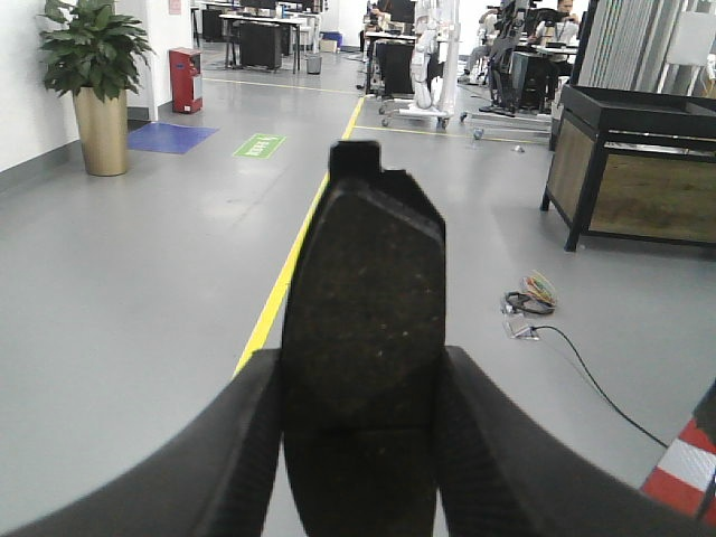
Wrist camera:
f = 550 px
Out of the spot at pixel [238, 189] and the spot at pixel [247, 305], closest to the camera is the spot at pixel [247, 305].
The depth of the spot at pixel [124, 190] is 3.2 meters.
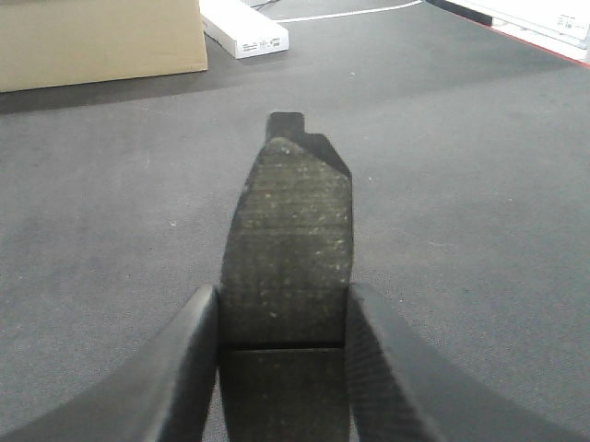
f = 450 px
Out of the spot at pixel [425, 176] and the spot at pixel [102, 277], closest to the camera is the spot at pixel [102, 277].
The depth of the spot at pixel [444, 94] is 0.9 meters.
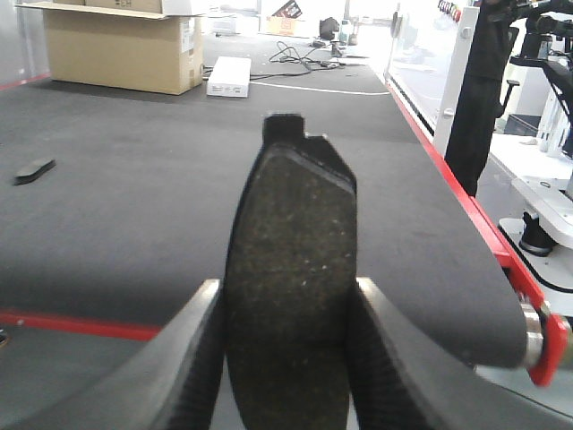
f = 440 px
Out of the spot at pixel [246, 373] and the spot at pixel [160, 272], closest to the camera is the spot at pixel [246, 373].
The depth of the spot at pixel [247, 144] is 1.1 meters.
